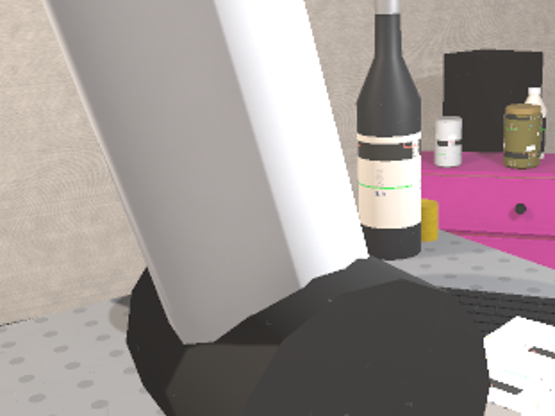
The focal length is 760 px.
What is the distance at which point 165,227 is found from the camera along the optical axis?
22.3 cm

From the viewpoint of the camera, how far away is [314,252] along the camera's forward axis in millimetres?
228

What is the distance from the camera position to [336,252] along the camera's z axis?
234 millimetres

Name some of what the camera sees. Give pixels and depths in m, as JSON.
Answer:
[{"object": "box", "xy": [534, 411], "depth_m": 0.448}]

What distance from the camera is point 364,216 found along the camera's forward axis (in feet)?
3.00

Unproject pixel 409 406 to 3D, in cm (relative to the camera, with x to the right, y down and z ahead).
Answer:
(4.2, 6.3, 23.9)

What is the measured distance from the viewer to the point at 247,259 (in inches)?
8.72

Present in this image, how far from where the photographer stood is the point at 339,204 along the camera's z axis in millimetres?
236

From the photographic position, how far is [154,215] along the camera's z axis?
0.735 ft

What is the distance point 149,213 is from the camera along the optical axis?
0.739ft
